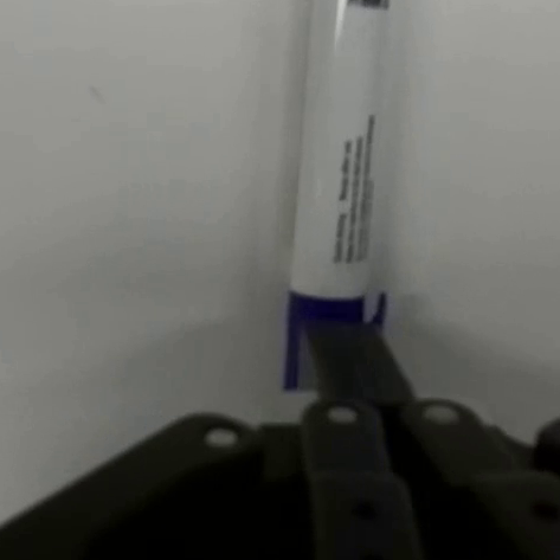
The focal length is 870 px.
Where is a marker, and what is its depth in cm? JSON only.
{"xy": [342, 145], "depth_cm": 17.4}
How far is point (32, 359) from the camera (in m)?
0.193
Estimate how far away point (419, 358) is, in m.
0.191
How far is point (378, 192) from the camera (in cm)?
18.3
